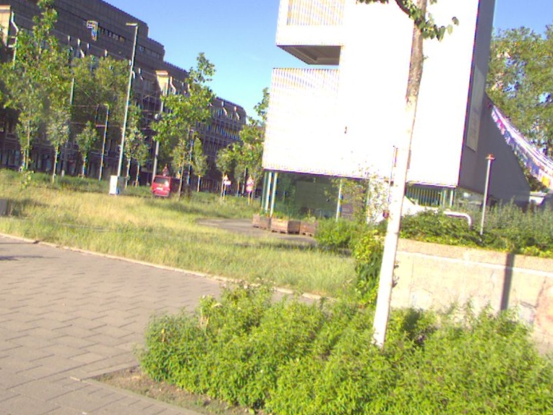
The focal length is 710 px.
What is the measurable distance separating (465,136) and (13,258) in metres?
26.5

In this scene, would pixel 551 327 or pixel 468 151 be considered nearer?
pixel 551 327

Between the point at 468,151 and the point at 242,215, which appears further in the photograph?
the point at 242,215

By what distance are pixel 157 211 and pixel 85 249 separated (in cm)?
1909

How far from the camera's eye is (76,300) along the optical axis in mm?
7305

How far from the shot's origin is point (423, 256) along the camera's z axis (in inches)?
357

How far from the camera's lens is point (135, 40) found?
3507cm

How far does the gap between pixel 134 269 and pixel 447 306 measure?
167 inches

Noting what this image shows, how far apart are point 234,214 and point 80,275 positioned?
3024 centimetres

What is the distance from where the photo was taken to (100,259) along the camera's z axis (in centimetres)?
1069

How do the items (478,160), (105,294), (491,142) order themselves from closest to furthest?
(105,294)
(478,160)
(491,142)

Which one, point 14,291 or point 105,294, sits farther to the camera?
point 105,294

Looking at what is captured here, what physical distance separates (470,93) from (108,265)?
2586 cm

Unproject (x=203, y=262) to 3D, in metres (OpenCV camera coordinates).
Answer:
(-1.17, 0.82, 11.09)

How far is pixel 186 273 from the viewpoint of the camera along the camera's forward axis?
10273 mm

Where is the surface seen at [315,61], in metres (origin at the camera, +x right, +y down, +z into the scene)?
(2.04, -7.65, 39.38)

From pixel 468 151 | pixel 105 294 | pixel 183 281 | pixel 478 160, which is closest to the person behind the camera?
pixel 105 294

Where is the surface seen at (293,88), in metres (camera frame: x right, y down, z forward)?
(0.77, -5.67, 35.58)

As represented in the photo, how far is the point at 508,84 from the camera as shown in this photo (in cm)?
8300

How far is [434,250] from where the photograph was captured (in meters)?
9.02

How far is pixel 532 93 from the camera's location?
71150 mm

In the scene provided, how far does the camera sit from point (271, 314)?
5116mm

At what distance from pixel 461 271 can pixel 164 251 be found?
176 inches
